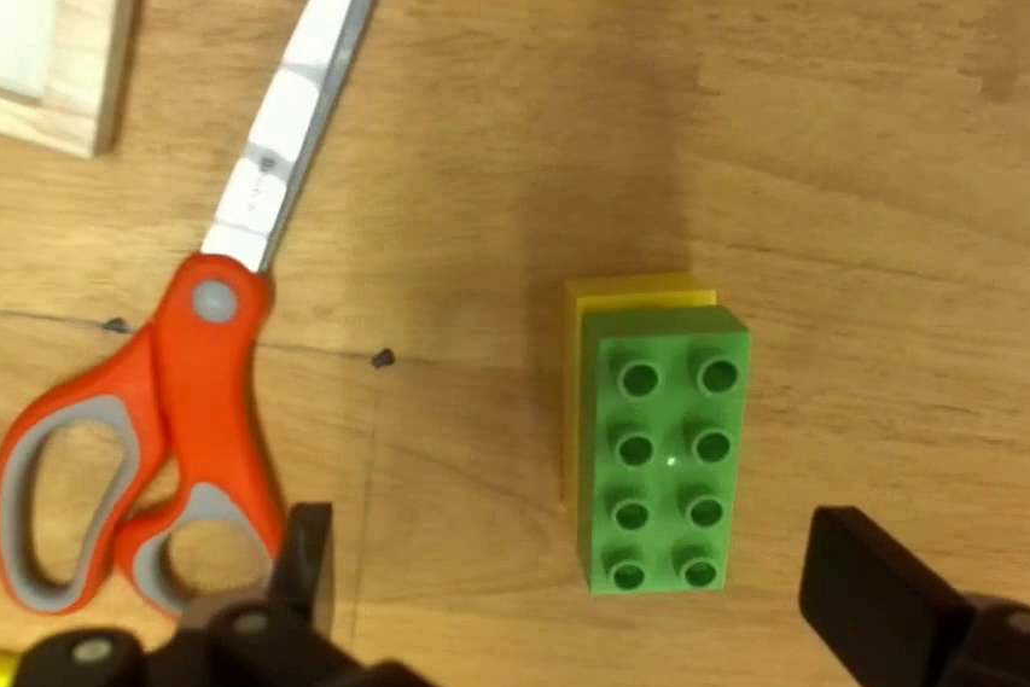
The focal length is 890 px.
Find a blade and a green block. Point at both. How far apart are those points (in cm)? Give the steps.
Blade: pixel (261, 194), depth ~ 20.6 cm
Green block: pixel (663, 355), depth ~ 18.7 cm
Gap in the image plane ~ 9.6 cm
Depth gap = 20.6 - 18.7 = 1.9 cm
Total distance = sqrt(gap in the image plane**2 + depth gap**2) = sqrt(9.6**2 + 1.9**2) = 9.8 cm
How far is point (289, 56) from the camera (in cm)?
19.4
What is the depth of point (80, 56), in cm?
19.0
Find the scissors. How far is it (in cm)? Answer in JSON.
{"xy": [164, 394], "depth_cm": 22.3}
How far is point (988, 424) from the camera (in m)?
0.235
